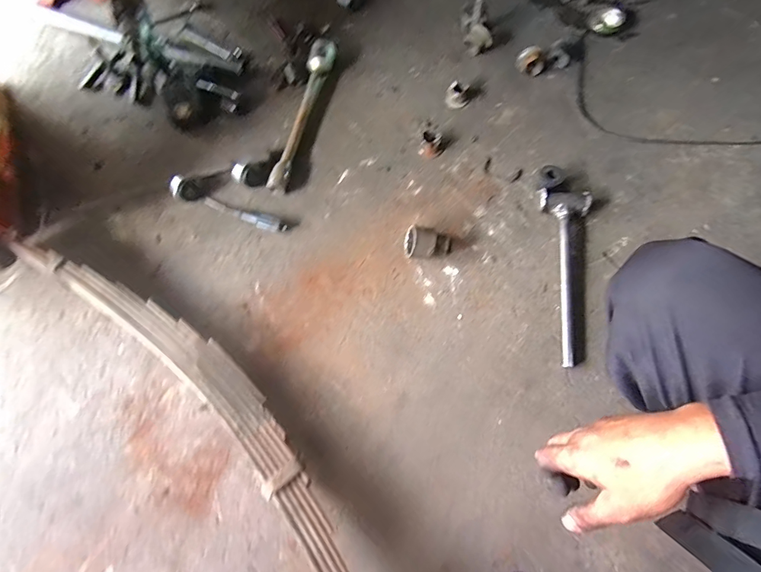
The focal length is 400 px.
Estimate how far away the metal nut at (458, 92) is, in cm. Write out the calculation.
Edge pixels: (456, 80), (456, 109)
Actual span ≈ 6.8 cm
Span in the image = 109 − 80 = 29 px
Depth = focal length × actual span ÷ span in the image = 400 × 6.8 ÷ 29 = 93.8 cm
